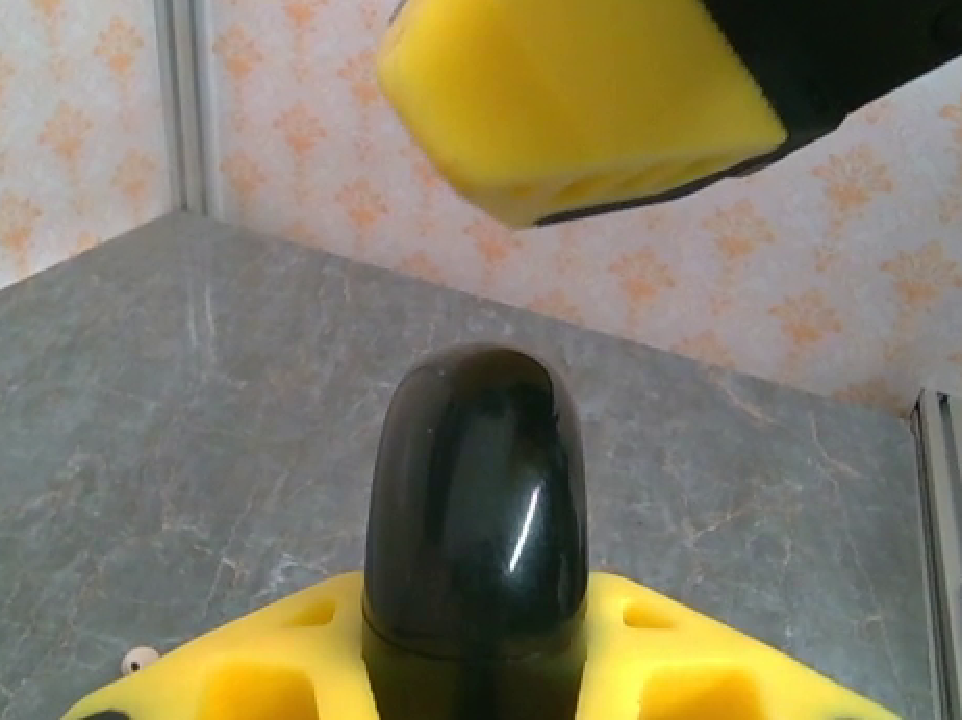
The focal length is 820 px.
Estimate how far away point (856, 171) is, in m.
0.620
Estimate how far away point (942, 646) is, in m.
0.438
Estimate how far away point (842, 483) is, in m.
0.552
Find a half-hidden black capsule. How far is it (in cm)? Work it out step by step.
Location: (477, 510)
Opposite edges: (363, 581), (588, 581)
Span in the image = 588 − 363 = 225 px
Actual span ≈ 2.0 cm
Distance from the camera = focal length × actual span ÷ span in the image = 820 × 2.0 ÷ 225 = 7.3 cm
